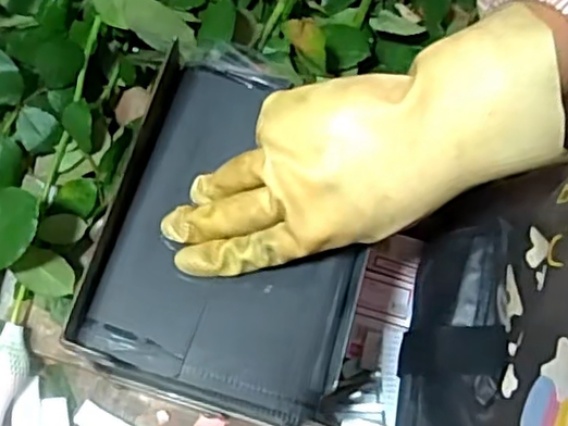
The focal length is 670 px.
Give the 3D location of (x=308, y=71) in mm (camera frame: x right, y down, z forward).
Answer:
(15, -97, 473)

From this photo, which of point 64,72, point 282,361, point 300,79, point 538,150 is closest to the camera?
point 538,150

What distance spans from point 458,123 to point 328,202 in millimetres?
75

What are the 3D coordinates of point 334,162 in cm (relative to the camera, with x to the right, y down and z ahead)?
(2.5, -2.6, 35.4)

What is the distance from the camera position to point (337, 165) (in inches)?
13.95

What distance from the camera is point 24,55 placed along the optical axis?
0.518 metres

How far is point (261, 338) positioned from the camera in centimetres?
39.4

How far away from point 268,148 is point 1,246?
210 mm

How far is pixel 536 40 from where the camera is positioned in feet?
1.114

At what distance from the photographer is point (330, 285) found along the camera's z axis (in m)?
0.408

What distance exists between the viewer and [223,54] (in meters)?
0.458

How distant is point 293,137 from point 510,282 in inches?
5.17

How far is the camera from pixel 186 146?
0.430 m

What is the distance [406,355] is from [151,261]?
20.4 centimetres

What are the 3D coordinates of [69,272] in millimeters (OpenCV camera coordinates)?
(-162, 45, 491)

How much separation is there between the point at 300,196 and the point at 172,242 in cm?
9.3

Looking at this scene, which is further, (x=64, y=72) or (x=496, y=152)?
(x=64, y=72)

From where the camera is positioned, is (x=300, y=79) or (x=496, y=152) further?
(x=300, y=79)

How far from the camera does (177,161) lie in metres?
0.426

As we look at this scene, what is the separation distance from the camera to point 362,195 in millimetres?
356

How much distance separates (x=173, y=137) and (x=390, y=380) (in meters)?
0.255

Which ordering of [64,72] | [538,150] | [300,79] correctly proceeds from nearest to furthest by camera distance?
[538,150], [300,79], [64,72]

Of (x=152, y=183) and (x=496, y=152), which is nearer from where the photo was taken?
(x=496, y=152)
